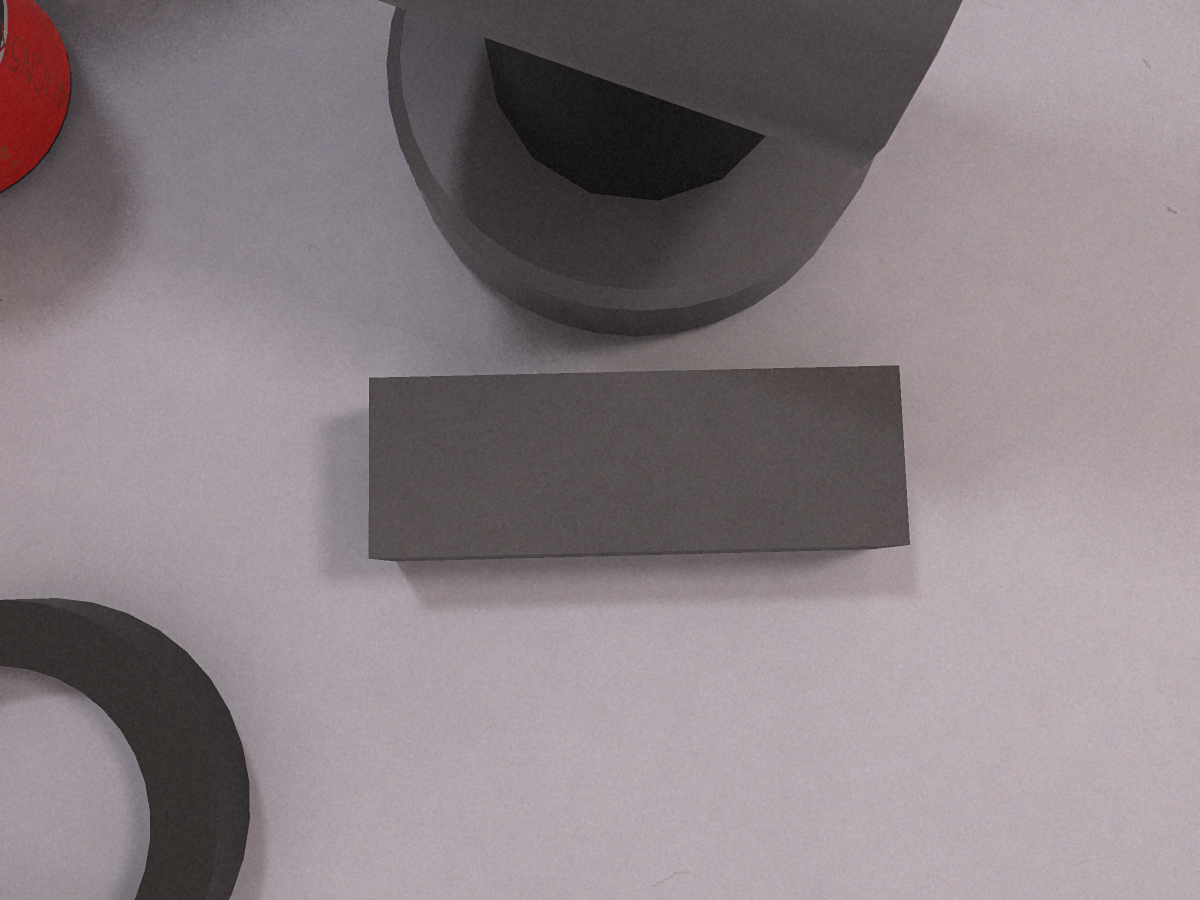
1. Between the block located at (636, 463) and the spot at pixel (399, 324), which is further from where the shot was taken?
spot at pixel (399, 324)
2. What's the spatial distance between the block located at (636, 463) and the spot at pixel (804, 223) in inches? Leave out the unit.
2.7
3. Checking: how far is the spot at pixel (796, 441) from my camera right now in inches? Leave out the unit.
9.8
4. Distance from camera to the spot at pixel (426, 387): does it exceed 17 in? Answer yes or no.
No
5. Please compute the straight-line distance between the spot at pixel (522, 258) and the spot at pixel (426, 387). (Unit: inches) Leave out the unit.
1.5
6. Estimate the true distance between the spot at pixel (404, 179) and the spot at pixel (796, 441). (Unit: inches) Leave out the unit.
5.1
7. Which of the two, the spot at pixel (404, 179) or the spot at pixel (522, 258), is further from the camera?
spot at pixel (404, 179)
